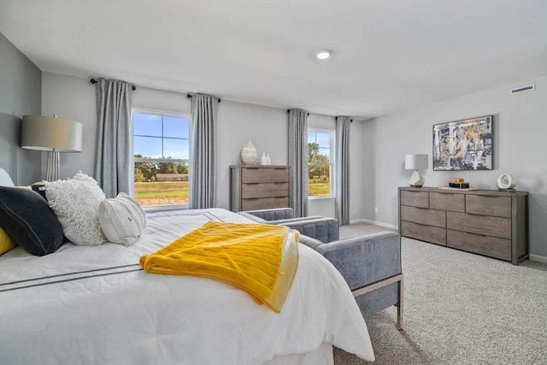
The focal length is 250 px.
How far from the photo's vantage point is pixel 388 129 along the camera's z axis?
17.1 ft

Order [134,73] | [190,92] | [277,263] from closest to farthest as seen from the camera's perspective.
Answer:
[277,263] < [134,73] < [190,92]

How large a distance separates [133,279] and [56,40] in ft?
8.83

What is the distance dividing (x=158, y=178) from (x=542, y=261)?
541 centimetres

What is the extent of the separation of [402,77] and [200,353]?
365cm

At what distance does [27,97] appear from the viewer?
2.70 meters

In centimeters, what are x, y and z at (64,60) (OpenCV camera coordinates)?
(-235, -137, 277)

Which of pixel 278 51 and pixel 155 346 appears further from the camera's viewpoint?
pixel 278 51

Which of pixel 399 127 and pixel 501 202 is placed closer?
pixel 501 202

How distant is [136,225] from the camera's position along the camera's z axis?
157cm

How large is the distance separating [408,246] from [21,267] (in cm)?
427

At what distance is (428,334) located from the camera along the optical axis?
5.65ft

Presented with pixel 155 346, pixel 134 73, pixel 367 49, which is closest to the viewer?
pixel 155 346

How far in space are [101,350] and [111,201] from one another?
3.09ft

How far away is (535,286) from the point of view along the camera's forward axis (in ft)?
8.04

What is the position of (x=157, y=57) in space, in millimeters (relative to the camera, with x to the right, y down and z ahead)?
(-1272, -1371, 2701)

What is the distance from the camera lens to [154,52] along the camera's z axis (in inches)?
102

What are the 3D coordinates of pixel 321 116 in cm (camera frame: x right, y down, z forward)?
(103, -141, 527)

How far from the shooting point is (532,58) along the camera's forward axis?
270 cm

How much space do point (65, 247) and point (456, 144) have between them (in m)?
5.03

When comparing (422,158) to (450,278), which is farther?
(422,158)

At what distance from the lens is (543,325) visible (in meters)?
1.83

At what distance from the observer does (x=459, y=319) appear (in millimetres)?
1899
